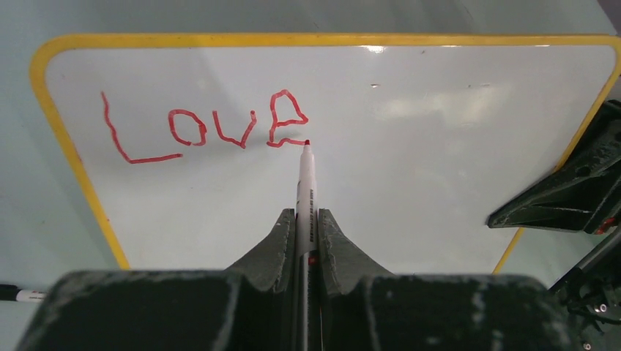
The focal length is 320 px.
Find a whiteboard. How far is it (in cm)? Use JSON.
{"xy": [439, 183], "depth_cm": 24.5}
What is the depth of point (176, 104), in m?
0.168
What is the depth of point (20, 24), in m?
0.339
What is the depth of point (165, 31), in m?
0.372
